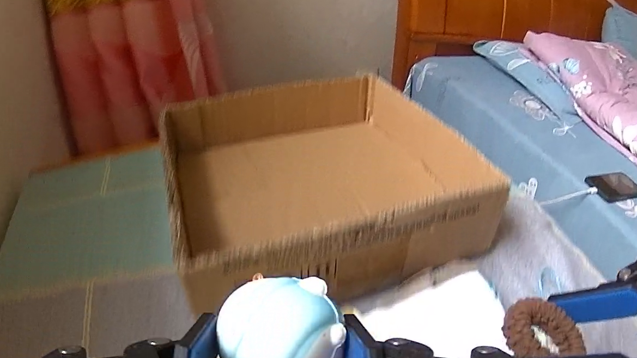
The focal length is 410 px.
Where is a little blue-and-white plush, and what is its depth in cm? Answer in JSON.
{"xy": [279, 326], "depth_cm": 11.4}
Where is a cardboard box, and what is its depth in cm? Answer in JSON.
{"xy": [337, 181], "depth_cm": 38.8}
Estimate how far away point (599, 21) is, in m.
1.113
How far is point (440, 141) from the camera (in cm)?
35.7
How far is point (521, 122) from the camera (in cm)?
78.8
